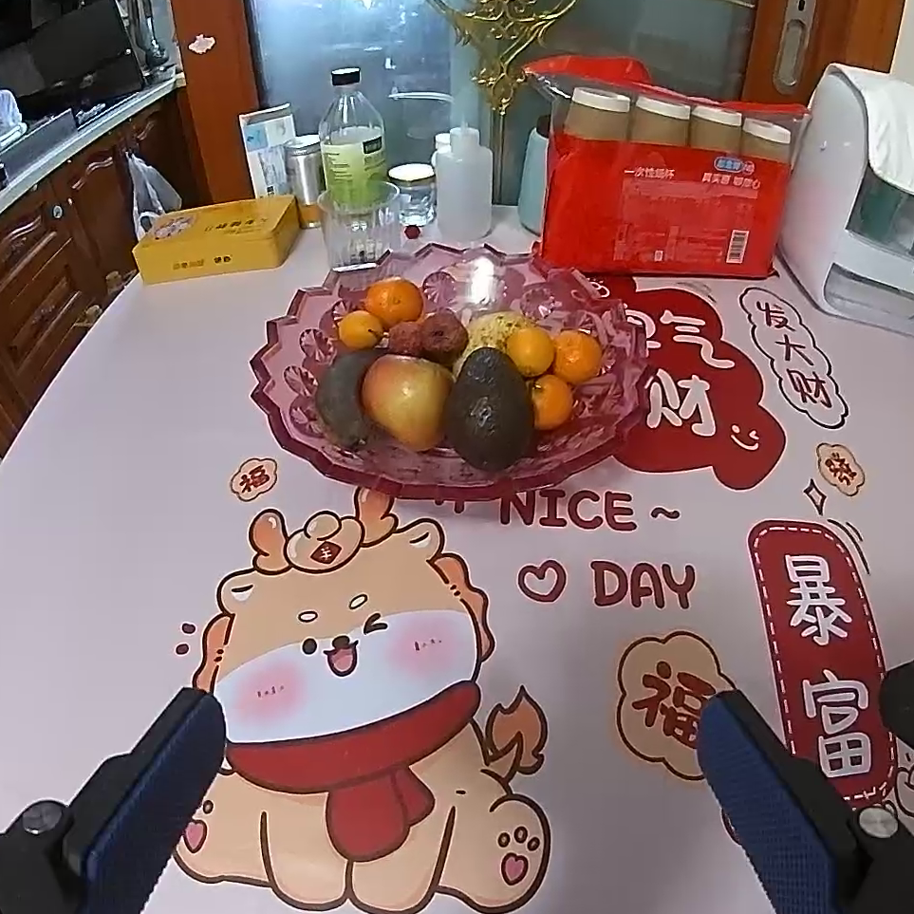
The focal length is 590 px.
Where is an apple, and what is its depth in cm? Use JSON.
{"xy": [406, 398], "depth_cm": 36.4}
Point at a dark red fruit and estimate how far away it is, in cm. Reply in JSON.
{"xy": [437, 333], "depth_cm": 39.1}
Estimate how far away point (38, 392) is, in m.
1.19
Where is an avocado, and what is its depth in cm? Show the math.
Location: (489, 407)
Edge pixels: (444, 410), (531, 410)
Span in the image = 531 − 444 = 87 px
True span ≈ 5.5 cm
Depth = focal length × true span / span in the image = 590 × 5.5 / 87 = 37.3 cm
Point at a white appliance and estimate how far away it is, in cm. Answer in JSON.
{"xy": [904, 213], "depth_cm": 41.0}
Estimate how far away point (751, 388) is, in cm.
46.4
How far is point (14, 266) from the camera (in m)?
1.02
